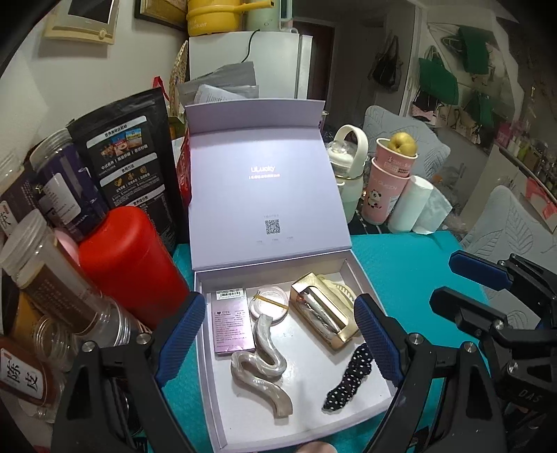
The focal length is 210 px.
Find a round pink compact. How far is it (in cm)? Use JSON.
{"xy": [270, 305], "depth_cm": 27.7}
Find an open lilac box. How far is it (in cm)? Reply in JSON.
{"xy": [268, 412], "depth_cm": 18.5}
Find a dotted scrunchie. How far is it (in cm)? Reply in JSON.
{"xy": [348, 376], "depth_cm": 20.3}
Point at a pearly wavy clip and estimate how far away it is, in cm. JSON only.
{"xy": [261, 369], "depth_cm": 19.6}
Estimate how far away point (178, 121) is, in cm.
42.0
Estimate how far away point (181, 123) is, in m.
0.427
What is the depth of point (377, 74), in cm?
146.3
